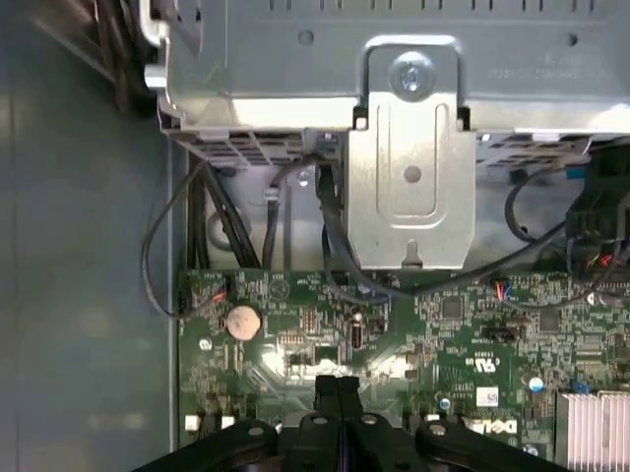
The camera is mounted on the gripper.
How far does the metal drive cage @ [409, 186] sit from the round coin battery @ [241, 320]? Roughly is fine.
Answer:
Approximately 129 millimetres.
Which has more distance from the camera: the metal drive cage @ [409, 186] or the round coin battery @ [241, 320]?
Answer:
I think the round coin battery.
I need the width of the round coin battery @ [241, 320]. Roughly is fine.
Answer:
I'd put it at 20 millimetres.
